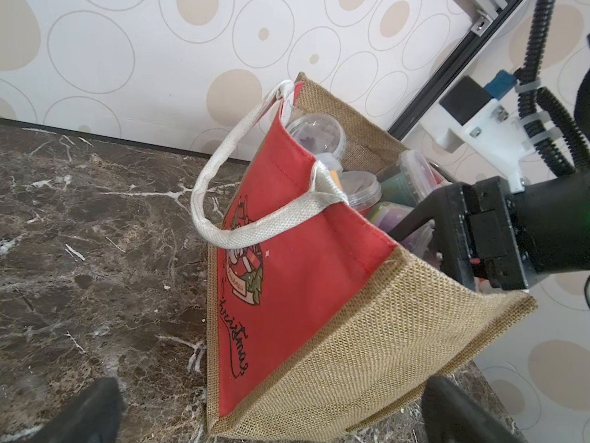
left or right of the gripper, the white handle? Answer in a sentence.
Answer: Pretty sure it's right.
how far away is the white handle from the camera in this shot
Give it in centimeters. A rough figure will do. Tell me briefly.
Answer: Somewhere near 19 cm.
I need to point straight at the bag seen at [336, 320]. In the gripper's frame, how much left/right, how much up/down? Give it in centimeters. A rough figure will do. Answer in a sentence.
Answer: Shift 4 cm to the right and 6 cm down.
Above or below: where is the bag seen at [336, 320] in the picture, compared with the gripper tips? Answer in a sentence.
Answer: The bag seen at [336, 320] appears above the gripper tips in the picture.
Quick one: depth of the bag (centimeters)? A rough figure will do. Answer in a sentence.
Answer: I'd estimate 20 cm.
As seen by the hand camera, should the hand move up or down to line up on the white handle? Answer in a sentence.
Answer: Go up.
